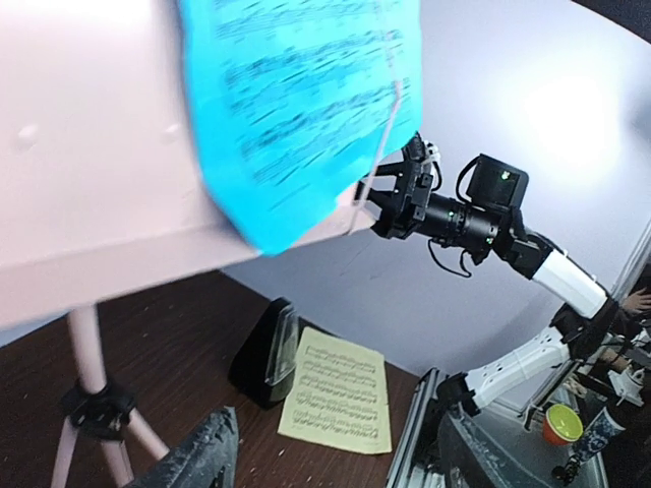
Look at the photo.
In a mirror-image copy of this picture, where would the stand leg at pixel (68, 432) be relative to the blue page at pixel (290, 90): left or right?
Right.
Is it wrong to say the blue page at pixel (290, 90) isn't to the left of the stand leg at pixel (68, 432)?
No.
